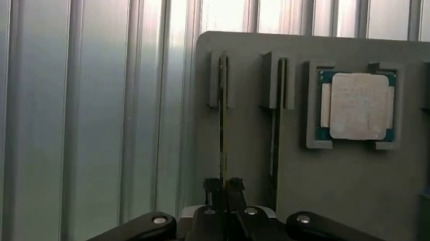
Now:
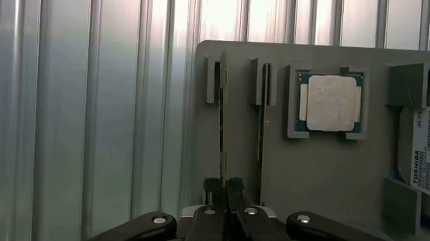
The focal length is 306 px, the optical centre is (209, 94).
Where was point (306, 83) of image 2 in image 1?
[329, 82]
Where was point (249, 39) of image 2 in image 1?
[259, 31]
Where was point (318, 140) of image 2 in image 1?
[343, 150]
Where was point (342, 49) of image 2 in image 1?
[371, 42]
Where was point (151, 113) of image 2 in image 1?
[144, 118]
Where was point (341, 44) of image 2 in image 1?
[368, 36]
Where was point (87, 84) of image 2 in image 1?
[67, 84]
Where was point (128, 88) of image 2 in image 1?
[116, 89]
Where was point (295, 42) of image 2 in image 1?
[314, 33]
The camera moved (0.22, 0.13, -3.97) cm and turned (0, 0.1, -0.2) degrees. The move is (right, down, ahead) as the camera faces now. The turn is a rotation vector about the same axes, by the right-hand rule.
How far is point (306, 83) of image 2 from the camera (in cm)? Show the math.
Match in image 1: (329, 82)
Lens distortion: small
Without the rotation = (329, 82) rotated by (0, -0.1, 0.2) degrees = (328, 82)
Shift in x = 328 − 306 = 22 px
Pixels from centre = 328 − 209 = 119 px
Depth = (focal length × move right − pixels from centre × move ahead) / shift = (306 × 0.22 − 119 × (-3.97)) / 22 = (67.32 − (-472.43)) / 22 = 539.75 / 22 = 24.5 cm
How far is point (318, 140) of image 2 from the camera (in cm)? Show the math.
Match in image 1: (343, 150)
Lens distortion: small
Without the rotation = (343, 150) rotated by (0, -0.1, 0.2) degrees = (342, 150)
Shift in x = 342 − 318 = 24 px
Pixels from centre = 342 − 209 = 133 px
Depth = (focal length × move right − pixels from centre × move ahead) / shift = (306 × 0.22 − 133 × (-3.97)) / 24 = (67.32 − (-528.01)) / 24 = 595.33 / 24 = 24.8 cm
